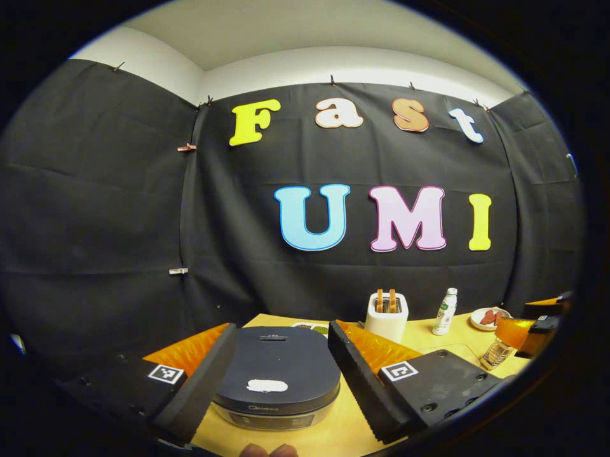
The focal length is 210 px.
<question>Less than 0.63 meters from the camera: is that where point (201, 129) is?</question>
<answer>no</answer>
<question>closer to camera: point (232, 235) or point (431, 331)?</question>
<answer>point (431, 331)</answer>
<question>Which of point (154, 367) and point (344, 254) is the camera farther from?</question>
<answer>point (344, 254)</answer>
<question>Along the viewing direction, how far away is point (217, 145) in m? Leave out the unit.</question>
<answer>0.967</answer>
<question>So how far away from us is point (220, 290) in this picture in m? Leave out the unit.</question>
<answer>0.922</answer>
